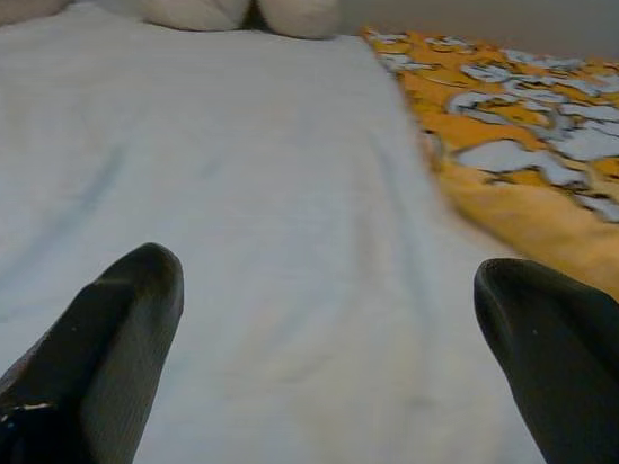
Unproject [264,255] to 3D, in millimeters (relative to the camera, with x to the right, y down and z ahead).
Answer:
(-33, 17, 333)

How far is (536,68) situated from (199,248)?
3.205 feet

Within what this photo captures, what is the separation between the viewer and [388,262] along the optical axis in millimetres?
340

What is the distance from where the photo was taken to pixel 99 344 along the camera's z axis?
6.2 cm

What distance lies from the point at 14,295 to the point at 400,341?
0.238 m

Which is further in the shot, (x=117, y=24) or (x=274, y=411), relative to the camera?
(x=117, y=24)

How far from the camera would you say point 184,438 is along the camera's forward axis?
22.7 centimetres

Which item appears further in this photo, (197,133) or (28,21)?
(28,21)

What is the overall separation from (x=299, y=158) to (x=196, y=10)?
2.374 feet

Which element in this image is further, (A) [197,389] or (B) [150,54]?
(B) [150,54]

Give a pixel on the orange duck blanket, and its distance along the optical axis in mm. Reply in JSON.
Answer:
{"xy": [545, 153], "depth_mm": 537}

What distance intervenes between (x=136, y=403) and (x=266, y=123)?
0.522 metres

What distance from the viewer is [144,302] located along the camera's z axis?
7.6cm

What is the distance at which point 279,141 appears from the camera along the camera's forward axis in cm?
52.3

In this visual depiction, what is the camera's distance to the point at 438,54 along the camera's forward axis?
100.8cm

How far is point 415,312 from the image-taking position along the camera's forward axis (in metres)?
0.299

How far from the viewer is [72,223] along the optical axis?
1.117 ft

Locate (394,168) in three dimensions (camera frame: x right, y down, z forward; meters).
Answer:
(0.089, -0.067, 0.485)
